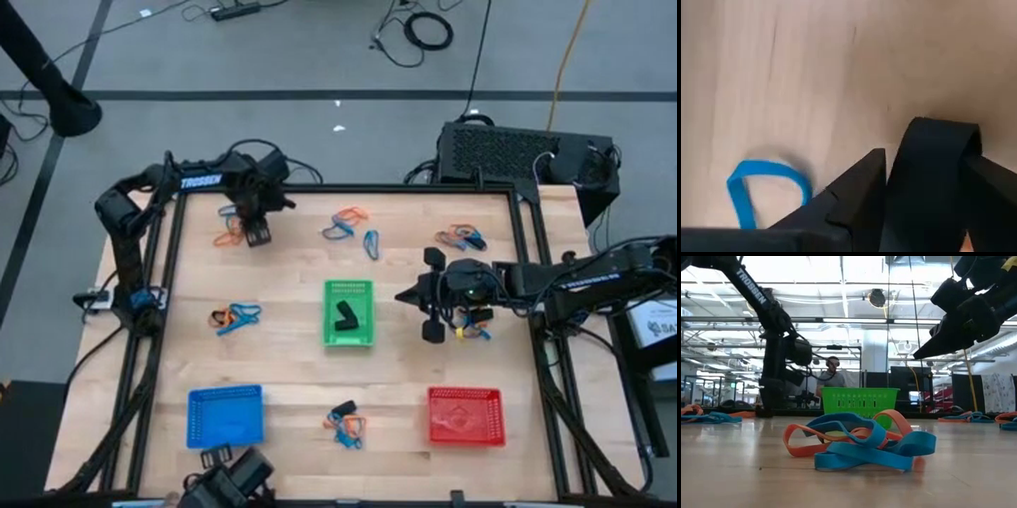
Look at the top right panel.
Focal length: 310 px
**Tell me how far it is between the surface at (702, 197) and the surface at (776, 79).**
about 6.6 cm

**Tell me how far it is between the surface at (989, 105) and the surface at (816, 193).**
about 7.3 cm

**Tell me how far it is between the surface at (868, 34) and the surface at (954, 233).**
about 6.6 cm

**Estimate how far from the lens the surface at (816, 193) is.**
about 12.6 cm

